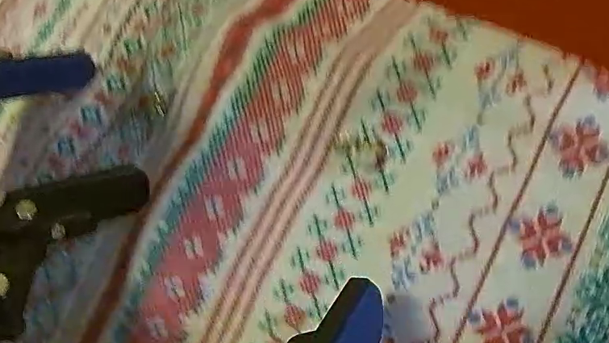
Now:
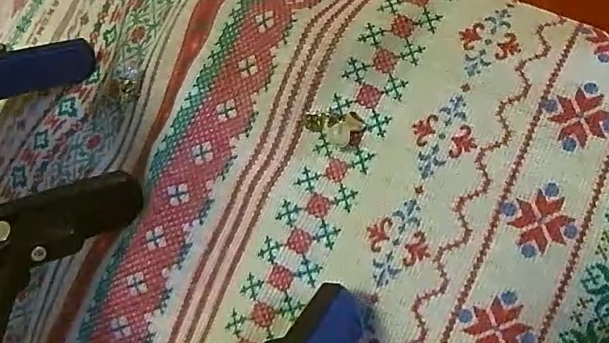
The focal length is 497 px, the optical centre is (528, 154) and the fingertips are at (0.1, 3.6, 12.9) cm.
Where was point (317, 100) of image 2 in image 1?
[345, 126]
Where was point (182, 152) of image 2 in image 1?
[217, 168]
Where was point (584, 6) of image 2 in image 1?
[585, 49]
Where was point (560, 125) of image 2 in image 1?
[561, 154]
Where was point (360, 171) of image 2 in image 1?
[383, 190]
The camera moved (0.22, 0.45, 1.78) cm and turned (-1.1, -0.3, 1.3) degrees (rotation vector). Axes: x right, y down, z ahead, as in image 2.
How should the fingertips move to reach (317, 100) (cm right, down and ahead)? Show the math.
In image 1: (345, 126)
Lens distortion: too large to triangulate
Depth ≈ 12.9 cm
Right of the camera ≈ -5.9 cm
Down from the camera ≈ -1.5 cm
From the fingertips = (right, down, depth) - fingertips = (-5.9, -1.5, 12.9) - (0.1, 3.6, 12.9) = (-6.0, -5.1, 0.0) cm
Between the fingers? no
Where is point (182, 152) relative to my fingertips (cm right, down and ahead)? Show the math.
In image 1: (217, 168)
Lens distortion: too large to triangulate
Depth ≈ 12.2 cm
Right of the camera ≈ -10.3 cm
Down from the camera ≈ 0.0 cm
From the fingertips = (right, down, depth) - fingertips = (-10.3, 0.0, 12.2) - (0.1, 3.6, 12.9) = (-10.4, -3.6, -0.7) cm
Between the fingers? no
